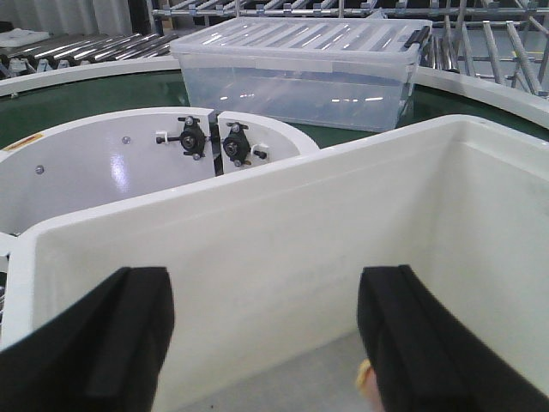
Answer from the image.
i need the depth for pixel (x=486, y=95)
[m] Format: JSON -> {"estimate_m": 1.021}
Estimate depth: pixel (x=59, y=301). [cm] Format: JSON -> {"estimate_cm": 26.2}
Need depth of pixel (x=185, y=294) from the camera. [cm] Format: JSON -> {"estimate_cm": 33.0}
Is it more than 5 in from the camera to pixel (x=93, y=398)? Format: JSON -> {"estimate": false}
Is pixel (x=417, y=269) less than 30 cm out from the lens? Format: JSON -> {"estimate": false}
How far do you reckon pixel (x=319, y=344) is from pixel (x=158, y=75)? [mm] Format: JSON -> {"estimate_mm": 1247}
